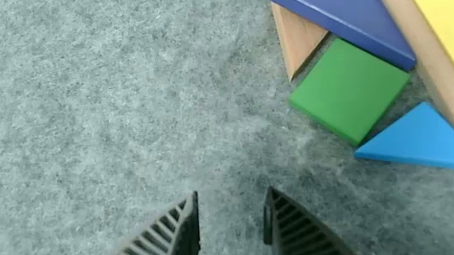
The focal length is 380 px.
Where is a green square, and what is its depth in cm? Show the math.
Pixel: (351, 86)
Opposite edges: (324, 125), (371, 54)
Size in the image = √((371 - 324)² + (125 - 54)²) = 85 px
Actual size ≈ 3.4 cm
Distance from the camera = focal length · actual size / size in the image = 380 · 3.4 / 85 = 15.2 cm
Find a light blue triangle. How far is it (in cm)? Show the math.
Pixel: (420, 137)
Opposite edges: (423, 164), (430, 105)
Size in the image = √((430 - 423)² + (164 - 105)²) = 59 px
Actual size ≈ 2.2 cm
Distance from the camera = focal length · actual size / size in the image = 380 · 2.2 / 59 = 14.2 cm
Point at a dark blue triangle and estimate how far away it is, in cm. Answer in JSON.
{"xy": [349, 9], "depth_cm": 15.7}
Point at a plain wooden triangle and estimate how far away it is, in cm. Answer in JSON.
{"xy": [300, 36], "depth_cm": 16.3}
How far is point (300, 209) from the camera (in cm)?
11.4
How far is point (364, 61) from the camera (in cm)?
15.0
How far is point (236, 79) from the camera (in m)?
0.171
